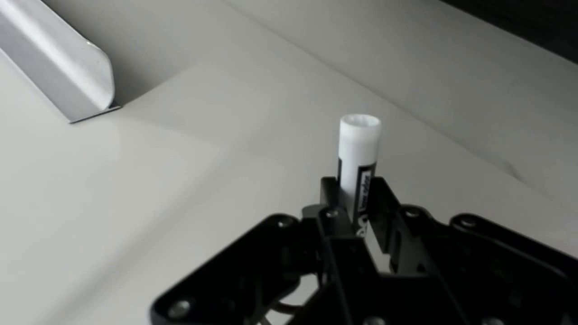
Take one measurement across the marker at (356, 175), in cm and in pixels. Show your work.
Real size ≈ 1.6 cm
Endpoints: (338, 174), (372, 176)
Size in pixels = √((372 − 338)² + (176 − 174)²) = 34 px
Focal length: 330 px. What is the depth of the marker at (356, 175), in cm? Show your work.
Distance = focal length × real size ÷ size in pixels = 330 × 1.6 ÷ 34 = 15.5 cm
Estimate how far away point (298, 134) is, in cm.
31.3
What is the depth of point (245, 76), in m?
0.361
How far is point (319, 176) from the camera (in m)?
0.281
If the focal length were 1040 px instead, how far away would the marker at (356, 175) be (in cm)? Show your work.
Distance = focal length × real size ÷ size in pixels = 1040 × 1.6 ÷ 34 = 48.9 cm
